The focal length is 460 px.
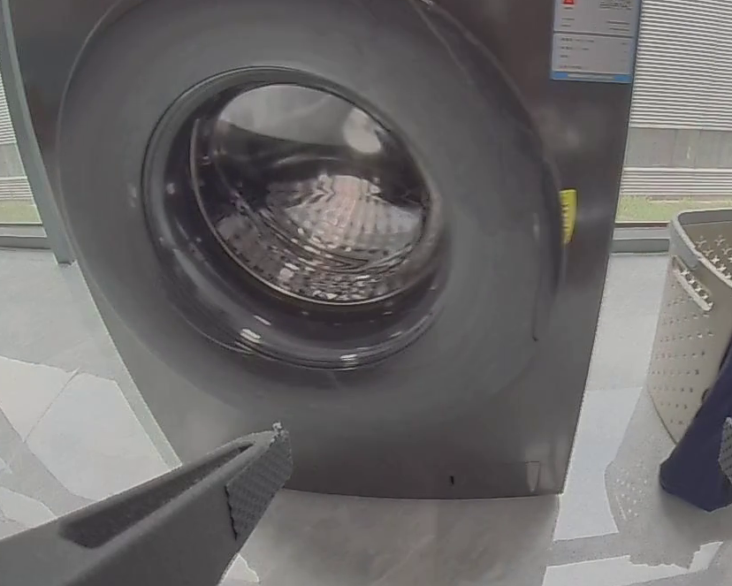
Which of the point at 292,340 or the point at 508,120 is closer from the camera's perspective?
the point at 508,120

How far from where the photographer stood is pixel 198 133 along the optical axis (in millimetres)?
408

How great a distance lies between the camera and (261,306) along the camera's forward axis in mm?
542

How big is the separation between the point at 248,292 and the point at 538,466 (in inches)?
16.97

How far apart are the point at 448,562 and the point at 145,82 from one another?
0.658m

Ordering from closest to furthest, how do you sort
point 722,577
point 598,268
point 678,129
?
point 598,268
point 722,577
point 678,129

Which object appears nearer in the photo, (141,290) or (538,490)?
(141,290)

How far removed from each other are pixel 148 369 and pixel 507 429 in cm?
45.9

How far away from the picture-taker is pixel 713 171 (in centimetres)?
101.8

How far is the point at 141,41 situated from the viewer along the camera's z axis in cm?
33.6

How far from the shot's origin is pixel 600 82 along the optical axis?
0.956 feet

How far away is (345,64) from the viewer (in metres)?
0.321

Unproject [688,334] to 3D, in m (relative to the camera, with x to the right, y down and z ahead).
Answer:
(0.462, 0.079, 0.571)

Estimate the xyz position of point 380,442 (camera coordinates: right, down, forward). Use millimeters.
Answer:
(14, 192, 598)

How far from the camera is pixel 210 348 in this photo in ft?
1.791

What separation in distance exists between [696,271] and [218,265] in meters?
0.596

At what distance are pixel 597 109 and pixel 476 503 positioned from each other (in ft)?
1.916

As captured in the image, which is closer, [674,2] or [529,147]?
[529,147]

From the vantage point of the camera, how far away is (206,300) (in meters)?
0.519

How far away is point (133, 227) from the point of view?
0.458 metres

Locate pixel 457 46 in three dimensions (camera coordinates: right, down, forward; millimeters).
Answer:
(60, -179, 300)

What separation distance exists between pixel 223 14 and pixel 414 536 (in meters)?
0.666

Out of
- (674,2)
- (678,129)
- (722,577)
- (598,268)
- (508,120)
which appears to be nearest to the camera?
(508,120)
